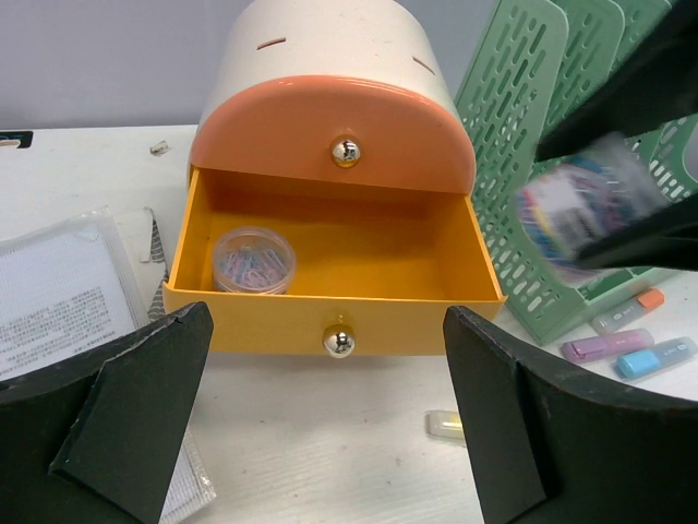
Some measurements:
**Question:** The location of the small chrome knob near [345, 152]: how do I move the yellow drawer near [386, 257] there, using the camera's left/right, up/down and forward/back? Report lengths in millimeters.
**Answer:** 39 left, 69 up and 99 back

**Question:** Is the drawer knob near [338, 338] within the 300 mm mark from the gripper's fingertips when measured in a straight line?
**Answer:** yep

